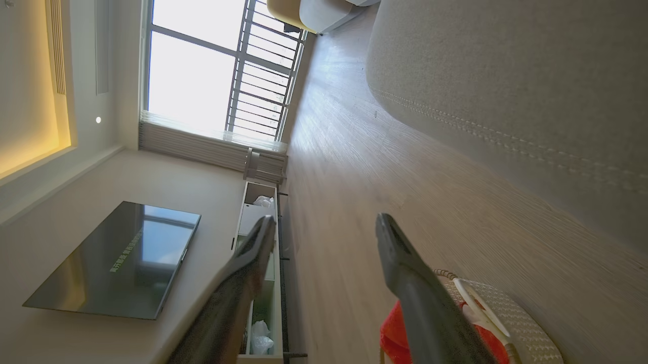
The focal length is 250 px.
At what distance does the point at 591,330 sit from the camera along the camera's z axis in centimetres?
33.7

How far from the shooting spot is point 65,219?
6.805 ft

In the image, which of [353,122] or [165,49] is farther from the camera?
[165,49]

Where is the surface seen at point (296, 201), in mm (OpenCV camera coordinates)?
(-249, 190, 2348)

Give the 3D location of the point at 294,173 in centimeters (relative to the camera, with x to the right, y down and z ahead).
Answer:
(-32.4, -9.6, 278.6)

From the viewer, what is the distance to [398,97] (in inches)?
10.93

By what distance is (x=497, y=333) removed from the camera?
1.065 feet

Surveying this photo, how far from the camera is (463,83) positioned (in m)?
0.177

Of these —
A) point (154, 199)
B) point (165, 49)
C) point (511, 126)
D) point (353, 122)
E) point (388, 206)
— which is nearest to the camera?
point (511, 126)

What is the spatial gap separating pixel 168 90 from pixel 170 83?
0.110 meters

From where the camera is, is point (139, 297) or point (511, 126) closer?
point (511, 126)

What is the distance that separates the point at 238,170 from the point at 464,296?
3.613 meters

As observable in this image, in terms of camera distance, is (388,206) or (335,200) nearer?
(388,206)

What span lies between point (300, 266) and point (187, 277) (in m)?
0.878

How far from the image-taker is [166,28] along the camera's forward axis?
3060mm

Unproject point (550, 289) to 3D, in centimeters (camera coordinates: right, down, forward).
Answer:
(37.3, 17.7, 39.9)

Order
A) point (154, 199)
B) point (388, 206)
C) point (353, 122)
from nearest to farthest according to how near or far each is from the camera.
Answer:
point (388, 206) < point (353, 122) < point (154, 199)

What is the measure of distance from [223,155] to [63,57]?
1853 mm

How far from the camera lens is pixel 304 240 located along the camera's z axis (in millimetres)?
1858

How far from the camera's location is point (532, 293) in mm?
424

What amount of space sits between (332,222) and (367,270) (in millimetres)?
478

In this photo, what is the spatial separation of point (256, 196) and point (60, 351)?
1.782 metres

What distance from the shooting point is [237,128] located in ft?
12.271
